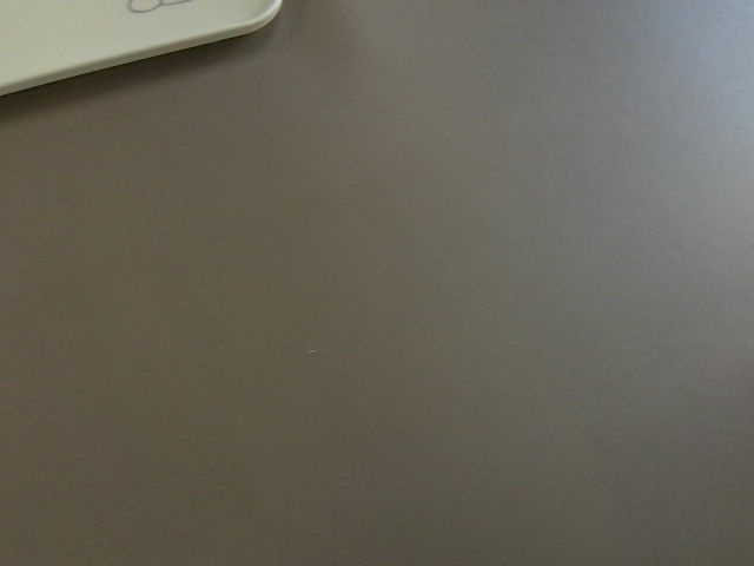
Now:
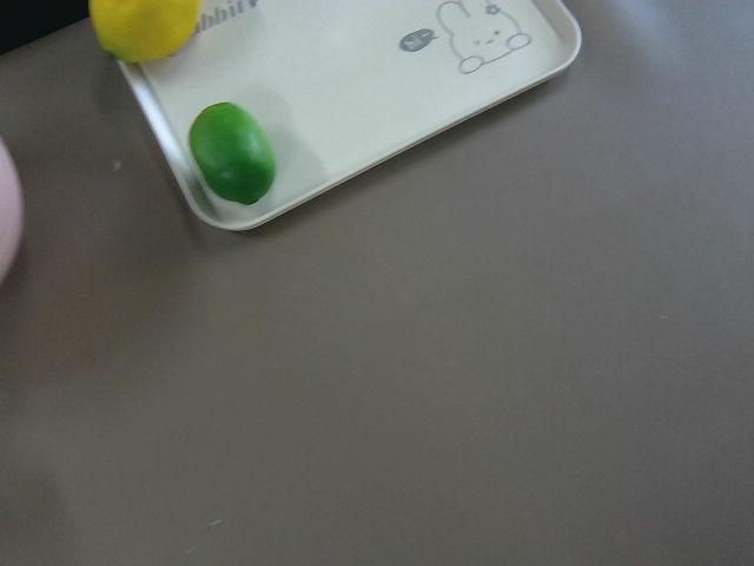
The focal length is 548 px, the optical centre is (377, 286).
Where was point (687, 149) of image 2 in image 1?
[389, 146]
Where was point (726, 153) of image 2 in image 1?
[434, 159]
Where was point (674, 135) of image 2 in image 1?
[377, 127]
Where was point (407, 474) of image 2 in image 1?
out of view
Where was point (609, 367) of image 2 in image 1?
[224, 409]
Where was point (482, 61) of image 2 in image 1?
[160, 2]
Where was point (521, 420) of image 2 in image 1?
[83, 472]
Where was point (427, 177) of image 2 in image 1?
[43, 131]
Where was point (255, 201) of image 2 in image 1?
out of view
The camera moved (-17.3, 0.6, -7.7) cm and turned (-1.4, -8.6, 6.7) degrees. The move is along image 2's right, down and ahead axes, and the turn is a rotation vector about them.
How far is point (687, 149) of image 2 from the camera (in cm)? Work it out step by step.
Same point in image 1: (389, 146)
Lens distortion: small
Corrected for the turn = (389, 146) rotated by (1.4, 8.6, -6.7) degrees = (455, 124)
Disparity in x = 455 − 687 = -232 px
Pixels from centre = 455 − 377 = 78 px
Depth = (focal length × move right − pixels from centre × move ahead) / disparity = (548 × (-17.3) − 78 × (-7.7)) / (-232) = (-9480.4 − (-600.6)) / (-232) = -8879.8 / (-232) = 38.3 cm
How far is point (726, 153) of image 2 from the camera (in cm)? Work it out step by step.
Same point in image 1: (434, 159)
Lens distortion: small
Corrected for the turn = (434, 159) rotated by (1.4, 8.6, -6.7) degrees = (503, 130)
Disparity in x = 503 − 726 = -223 px
Pixels from centre = 503 − 377 = 126 px
Depth = (focal length × move right − pixels from centre × move ahead) / disparity = (548 × (-17.3) − 126 × (-7.7)) / (-223) = (-9480.4 − (-970.2)) / (-223) = -8510.2 / (-223) = 38.2 cm
